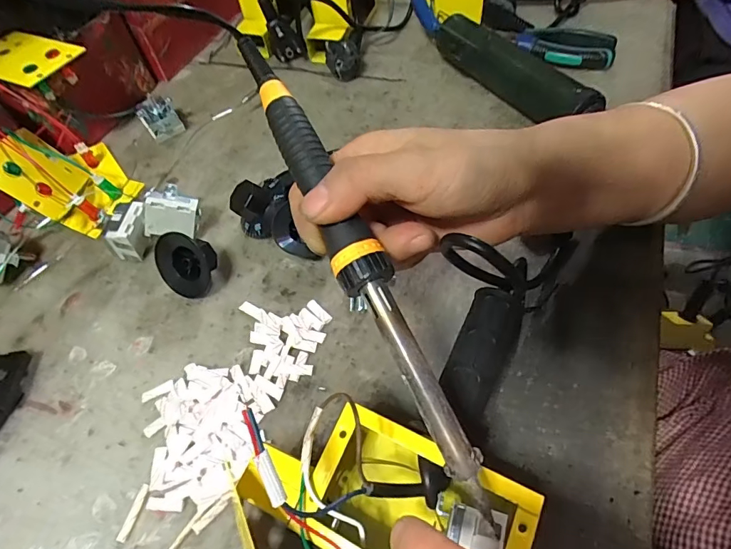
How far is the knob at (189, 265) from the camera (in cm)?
32.3
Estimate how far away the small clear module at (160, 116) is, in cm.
43.0
